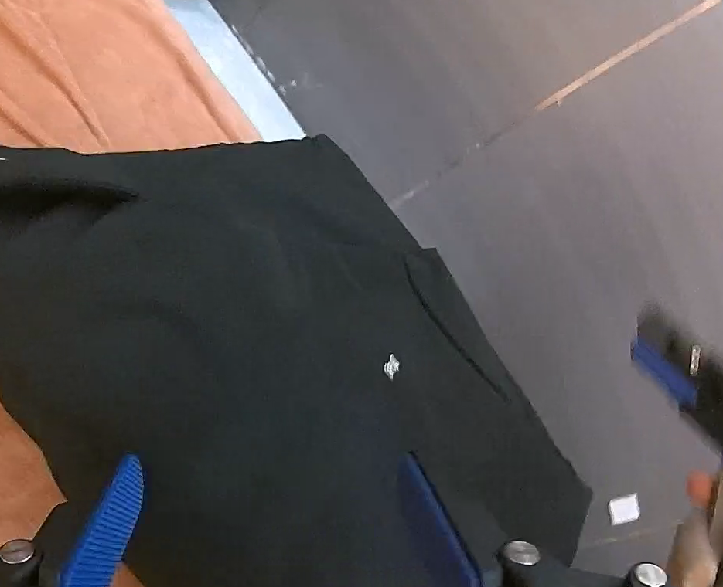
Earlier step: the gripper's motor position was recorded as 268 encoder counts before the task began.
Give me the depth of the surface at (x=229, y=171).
28.6 cm.
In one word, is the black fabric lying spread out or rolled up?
Spread
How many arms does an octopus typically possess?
An octopus typically possesses eight arms.
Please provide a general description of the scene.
A piece of black fabric with a small pale logo lies partly over an orange cloth and partly over a dark grey surface. Gripper fingers with blue pads are visible at the bottom, and another blue-padded gripper appears at the right. A small white object rests on the grey surface near the lower right.
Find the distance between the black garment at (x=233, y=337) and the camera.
22.4 cm.
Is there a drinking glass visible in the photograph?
No, there is not.
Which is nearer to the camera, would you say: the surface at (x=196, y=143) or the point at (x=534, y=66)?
The surface at (x=196, y=143).
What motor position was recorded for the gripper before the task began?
268 encoder counts
